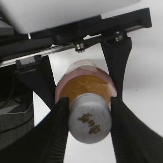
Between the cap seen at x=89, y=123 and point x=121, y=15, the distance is 10.2 centimeters.
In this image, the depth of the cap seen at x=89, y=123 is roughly 10.8 centimeters.
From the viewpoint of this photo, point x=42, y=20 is 7.7 centimeters away.
